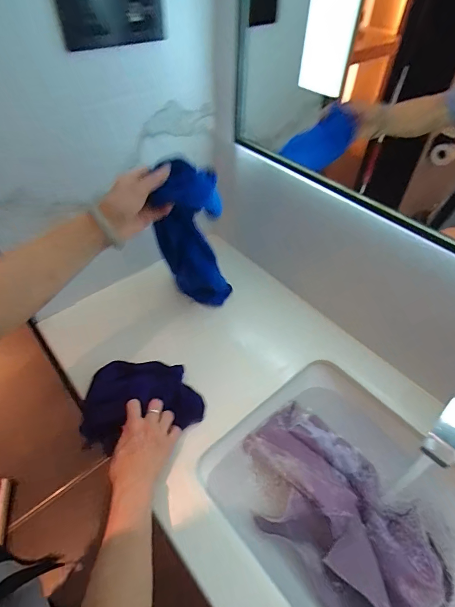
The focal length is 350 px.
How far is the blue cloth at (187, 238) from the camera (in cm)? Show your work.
Edge pixels: (178, 158), (196, 302)
Real size ≈ 27.5 cm
Size in pixels = √((196 - 178)² + (302 - 158)²) = 145 px
Distance = focal length · real size / size in pixels = 350 · 27.5 / 145 = 66.4 cm
